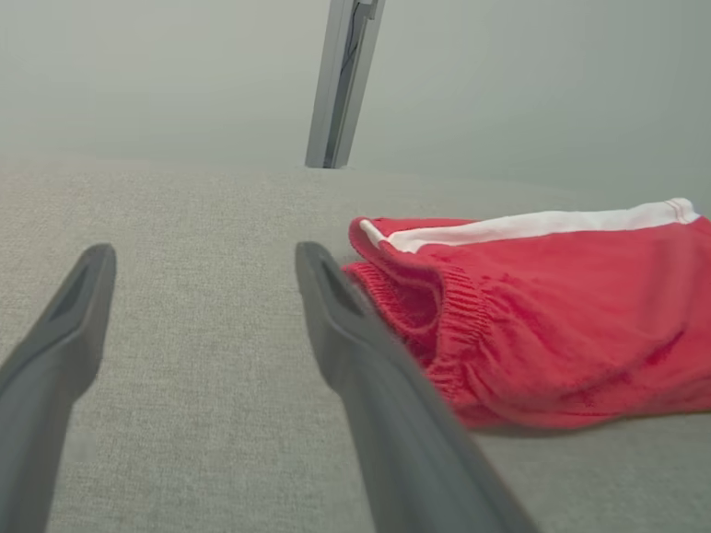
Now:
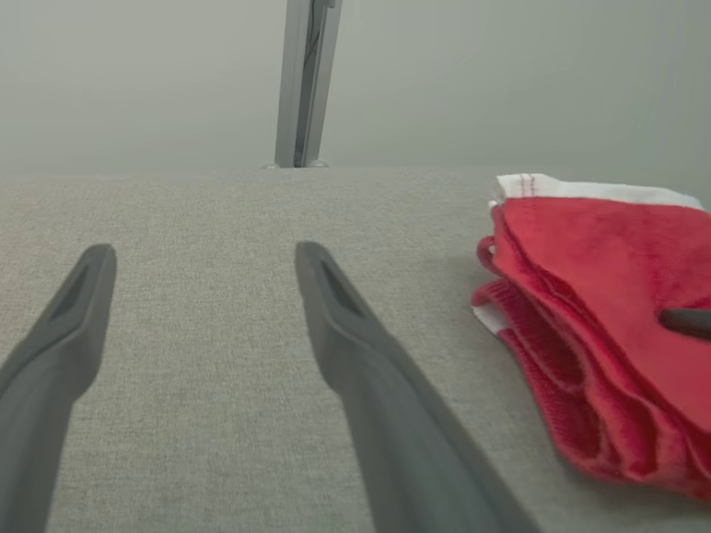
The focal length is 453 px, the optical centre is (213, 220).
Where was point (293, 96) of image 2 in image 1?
[327, 101]
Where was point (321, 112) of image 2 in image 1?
[354, 119]
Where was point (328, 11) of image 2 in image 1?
[368, 22]
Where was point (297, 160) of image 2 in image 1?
[326, 162]
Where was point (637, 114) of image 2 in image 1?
[670, 141]
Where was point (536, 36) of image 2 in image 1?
[572, 58]
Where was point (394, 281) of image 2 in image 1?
hidden
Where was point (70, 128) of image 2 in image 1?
[113, 118]
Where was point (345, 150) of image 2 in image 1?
[375, 157]
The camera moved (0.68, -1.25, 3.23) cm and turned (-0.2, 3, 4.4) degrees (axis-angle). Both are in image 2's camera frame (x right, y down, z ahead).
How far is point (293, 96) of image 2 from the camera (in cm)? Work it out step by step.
Match in image 1: (327, 101)
Lens distortion: small
With the camera's turn undone = (327, 101) rotated by (0.2, -3, -4.4) degrees = (293, 93)
Parallax in y = 93 − 96 = -3 px, too small to triangulate
Estimated depth ≈ 65.8 cm
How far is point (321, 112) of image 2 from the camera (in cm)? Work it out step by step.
Match in image 1: (354, 119)
Lens distortion: small
With the camera's turn undone = (354, 119) rotated by (0.2, -3, -4.4) degrees = (320, 109)
Parallax in y = 109 − 112 = -3 px, too small to triangulate
Estimated depth ≈ 67.5 cm
